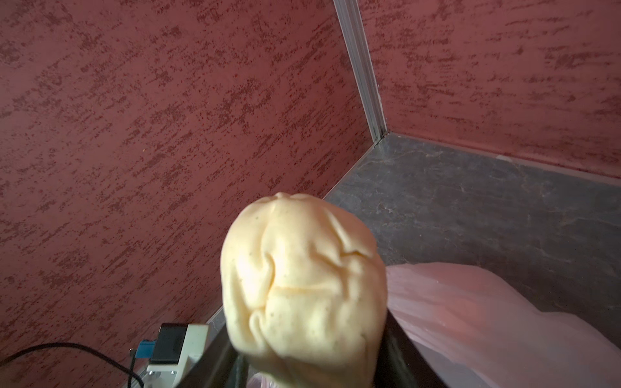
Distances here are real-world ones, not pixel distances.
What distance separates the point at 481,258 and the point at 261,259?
1.308 feet

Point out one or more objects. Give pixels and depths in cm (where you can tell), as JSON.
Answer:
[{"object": "pale-pink plastic bag", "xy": [487, 302]}, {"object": "cream-white lumpy fake fruit", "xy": [302, 288], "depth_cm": 6.8}]

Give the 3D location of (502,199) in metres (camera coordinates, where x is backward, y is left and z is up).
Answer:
(-0.378, -0.340, -0.018)

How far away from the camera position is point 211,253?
494 mm

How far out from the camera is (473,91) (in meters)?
0.41

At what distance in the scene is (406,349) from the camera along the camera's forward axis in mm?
72

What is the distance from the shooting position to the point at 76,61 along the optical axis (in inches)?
11.43

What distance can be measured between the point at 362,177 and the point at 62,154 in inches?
21.63

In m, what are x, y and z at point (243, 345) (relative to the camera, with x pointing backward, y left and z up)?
(-0.067, 0.019, -0.045)

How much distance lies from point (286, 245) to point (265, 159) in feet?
1.44

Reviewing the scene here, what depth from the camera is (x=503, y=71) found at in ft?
1.16

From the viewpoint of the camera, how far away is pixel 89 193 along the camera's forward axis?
0.34m

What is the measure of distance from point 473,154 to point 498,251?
0.682 feet

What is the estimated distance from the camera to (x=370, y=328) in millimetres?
68

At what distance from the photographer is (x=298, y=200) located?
0.08 metres

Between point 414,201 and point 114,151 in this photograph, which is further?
point 414,201

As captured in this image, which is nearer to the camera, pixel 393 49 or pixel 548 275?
pixel 548 275
